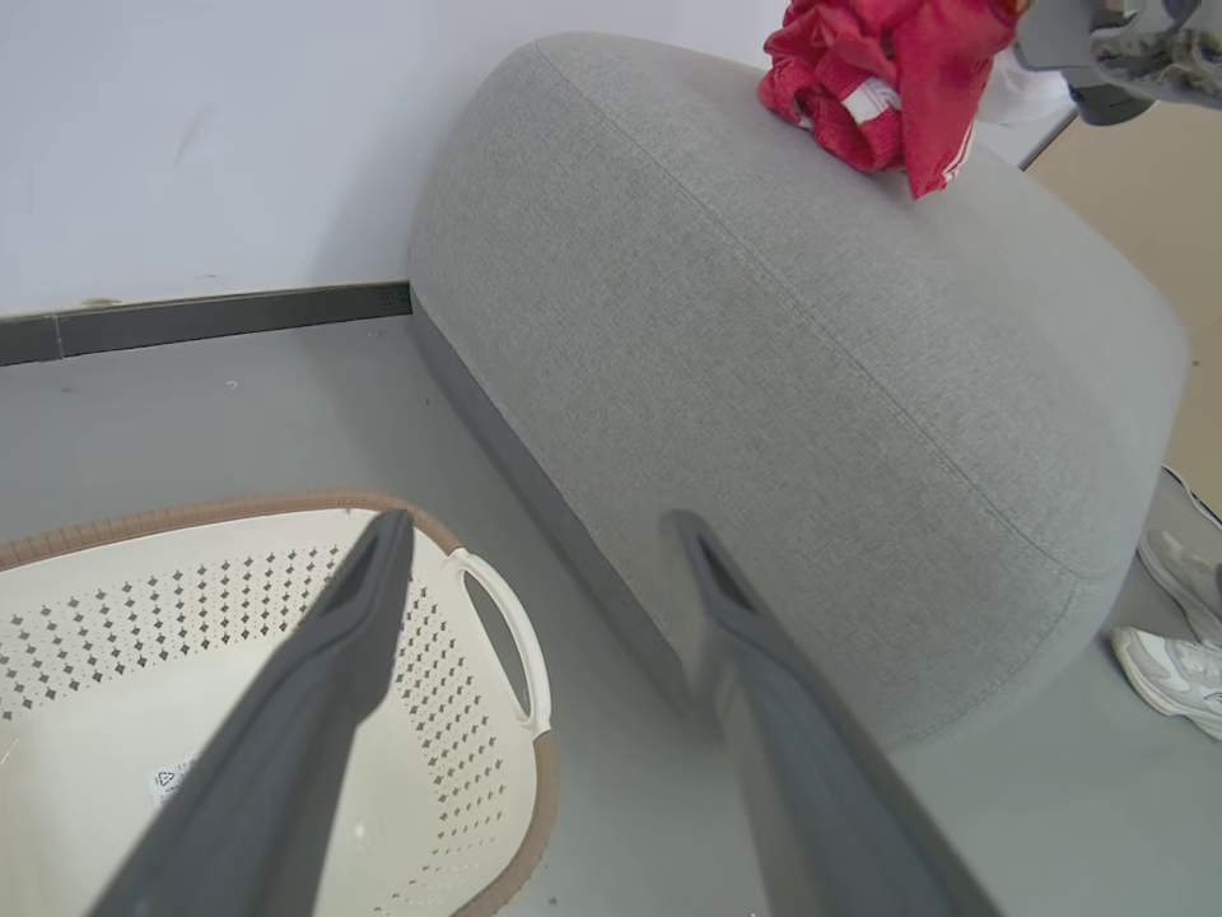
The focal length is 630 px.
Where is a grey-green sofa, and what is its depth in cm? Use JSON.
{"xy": [791, 331], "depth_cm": 34.5}
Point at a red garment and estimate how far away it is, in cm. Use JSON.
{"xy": [881, 77], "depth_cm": 37.8}
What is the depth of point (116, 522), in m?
0.30
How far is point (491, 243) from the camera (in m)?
0.47
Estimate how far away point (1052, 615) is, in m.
0.30
